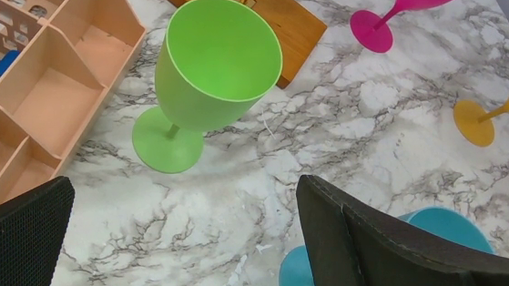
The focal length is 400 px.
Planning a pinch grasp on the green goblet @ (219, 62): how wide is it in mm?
Around 71 millimetres
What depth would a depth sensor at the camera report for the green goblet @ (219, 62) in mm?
Around 326 millimetres
